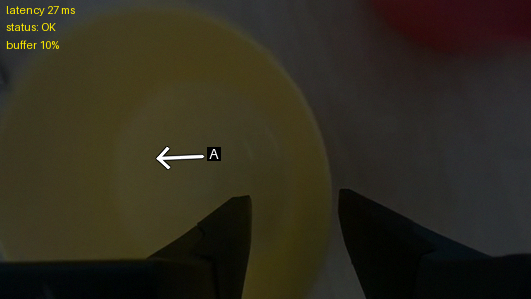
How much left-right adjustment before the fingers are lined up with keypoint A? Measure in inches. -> left by 2.4 inches
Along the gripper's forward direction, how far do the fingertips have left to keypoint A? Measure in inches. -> approximately 0.9 inches
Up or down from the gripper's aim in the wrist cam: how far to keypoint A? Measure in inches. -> up by 0.4 inches
